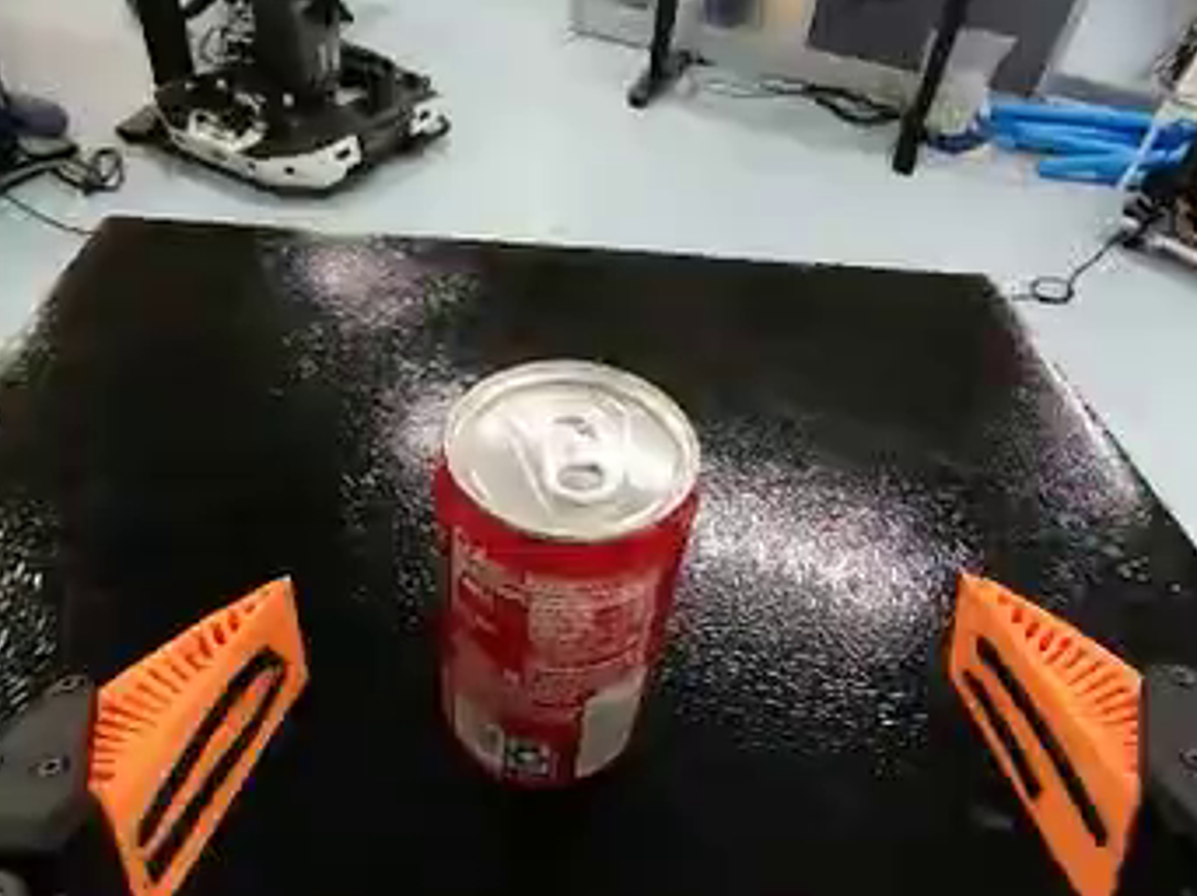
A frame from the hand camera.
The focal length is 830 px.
From the image, the width of the red soda can is estimated at 5.0 centimetres.
In this image, the depth of the mini fridge is roughly 37.0 centimetres.
In real life, the red soda can is about 10.9 centimetres long.
The segment joining the mini fridge and the red soda can has a length of 22.7 centimetres.
